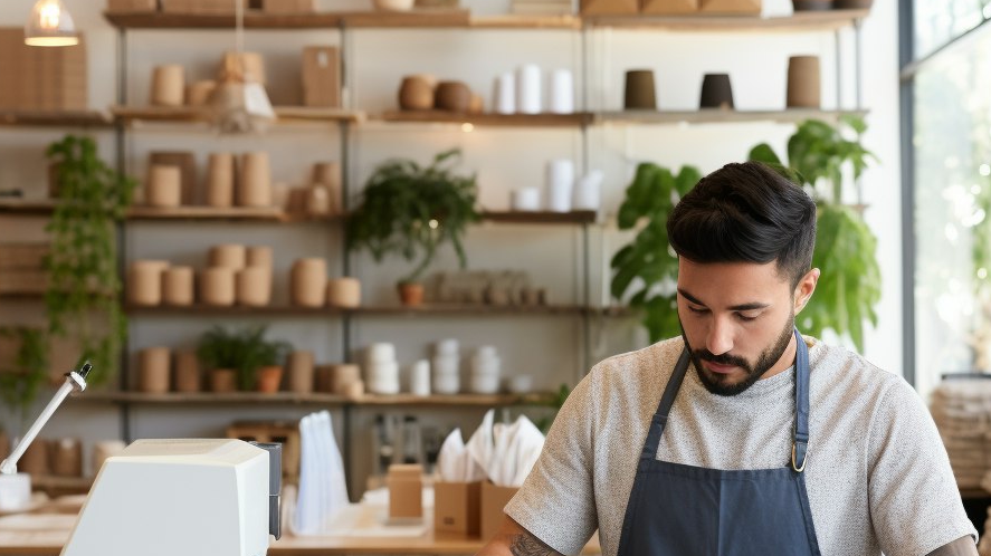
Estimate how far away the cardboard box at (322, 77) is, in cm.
628.9
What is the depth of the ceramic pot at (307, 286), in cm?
634.8
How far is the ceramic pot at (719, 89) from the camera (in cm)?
620.3
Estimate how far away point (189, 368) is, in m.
6.438
